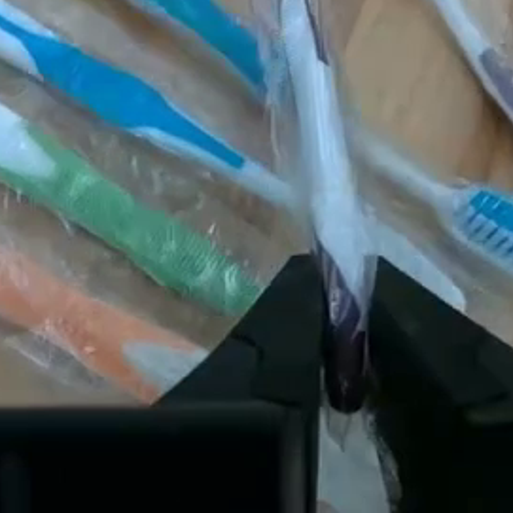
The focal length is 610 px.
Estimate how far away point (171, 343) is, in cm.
11.6
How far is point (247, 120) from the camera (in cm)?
14.3
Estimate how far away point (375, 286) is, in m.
0.090
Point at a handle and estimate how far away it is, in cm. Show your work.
Location: (180, 258)
Edge pixels: (114, 247), (142, 204)
Apparent span = √((142 - 114)² + (247 - 204)²) = 51 px
True span ≈ 1.0 cm
Depth = focal length · true span / apparent span = 610 · 1.0 / 51 = 12.0 cm
